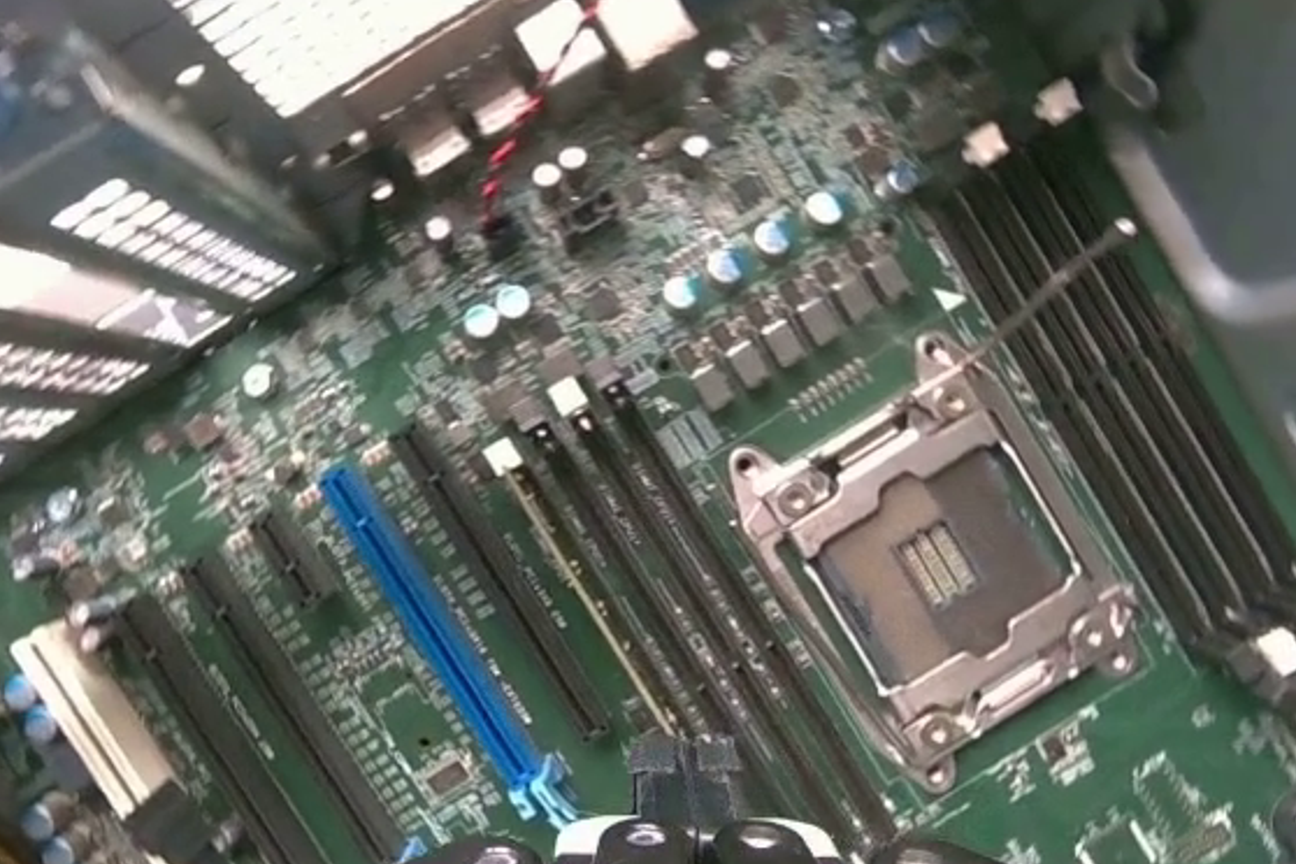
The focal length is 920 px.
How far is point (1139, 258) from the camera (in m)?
0.235
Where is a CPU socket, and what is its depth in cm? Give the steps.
Position in the image: (930, 546)
Opposite edges: (854, 429), (1022, 707)
Size in pixels = √((1022 - 854)² + (707 - 429)²) = 325 px
True size ≈ 8.4 cm
Depth = focal length · true size / size in pixels = 920 · 8.4 / 325 = 23.8 cm
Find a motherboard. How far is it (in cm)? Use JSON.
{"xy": [702, 414], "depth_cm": 23.3}
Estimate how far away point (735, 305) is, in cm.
23.2
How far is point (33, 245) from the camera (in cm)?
13.8
